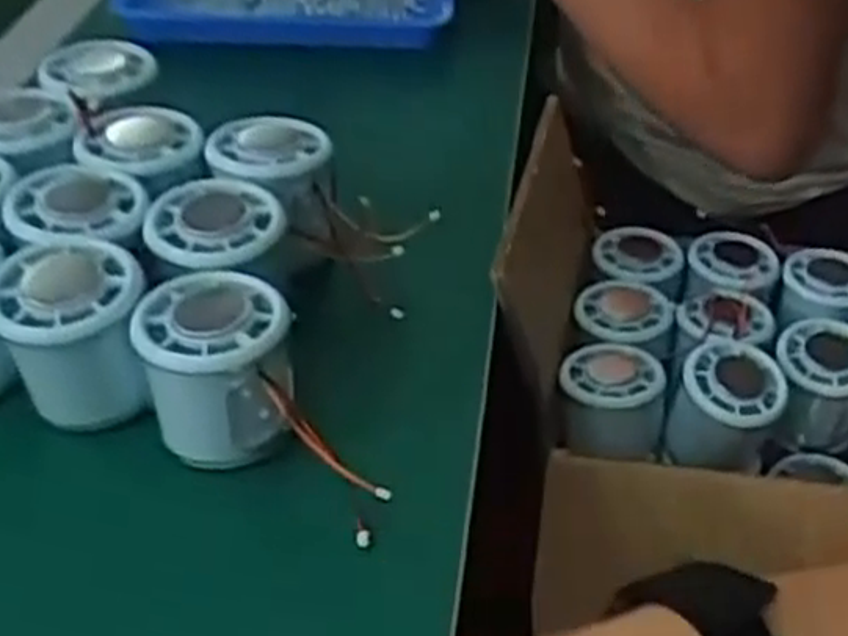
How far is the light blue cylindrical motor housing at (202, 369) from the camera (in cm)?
43.8
